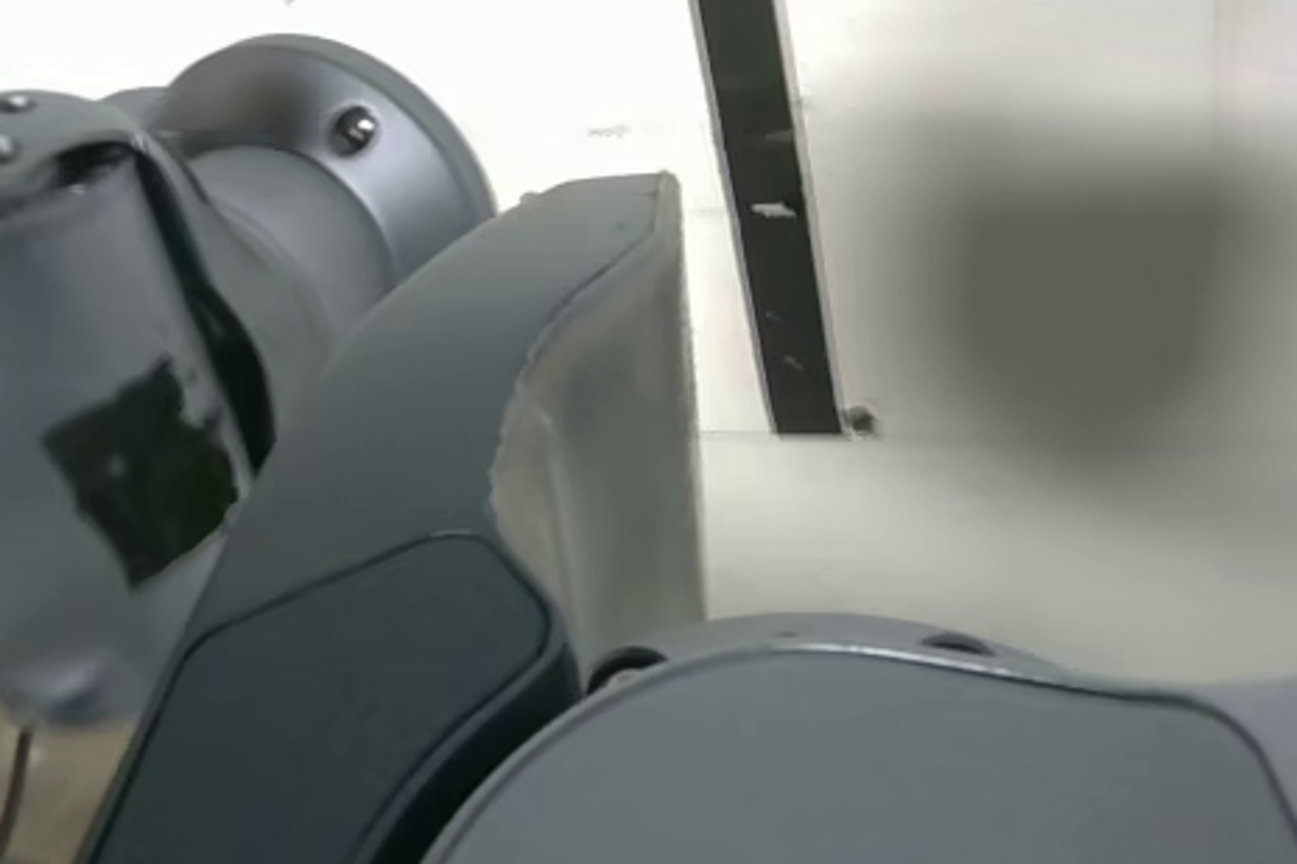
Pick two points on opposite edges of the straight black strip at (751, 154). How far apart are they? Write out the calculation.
Real size ≈ 2.0 cm
Edges: (721, 160), (801, 145)
Apparent size = √((801 - 721)² + (160 - 145)²) = 81 px
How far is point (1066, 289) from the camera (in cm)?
26.0
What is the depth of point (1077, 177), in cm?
24.7
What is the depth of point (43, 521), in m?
0.19
